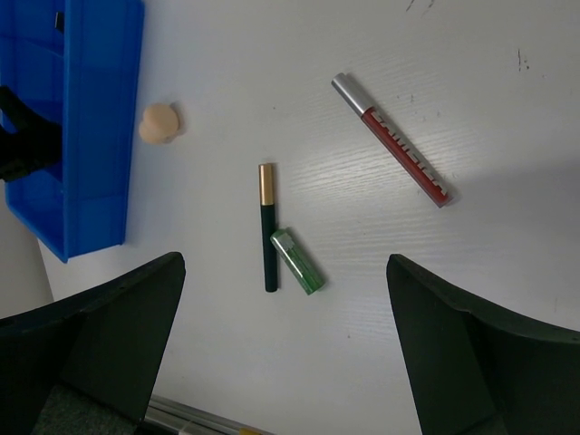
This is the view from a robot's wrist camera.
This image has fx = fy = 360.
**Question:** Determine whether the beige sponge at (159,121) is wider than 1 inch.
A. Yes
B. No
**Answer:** A.

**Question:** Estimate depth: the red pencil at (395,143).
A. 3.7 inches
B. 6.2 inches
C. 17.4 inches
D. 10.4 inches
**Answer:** D.

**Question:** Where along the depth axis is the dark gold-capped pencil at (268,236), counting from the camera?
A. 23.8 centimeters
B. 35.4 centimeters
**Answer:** B.

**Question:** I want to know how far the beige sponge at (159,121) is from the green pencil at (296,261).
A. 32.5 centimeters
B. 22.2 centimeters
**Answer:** B.

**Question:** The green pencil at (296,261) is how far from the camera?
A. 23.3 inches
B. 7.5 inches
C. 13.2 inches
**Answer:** C.

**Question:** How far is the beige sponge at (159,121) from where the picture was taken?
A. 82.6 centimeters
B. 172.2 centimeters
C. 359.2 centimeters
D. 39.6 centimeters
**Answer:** D.

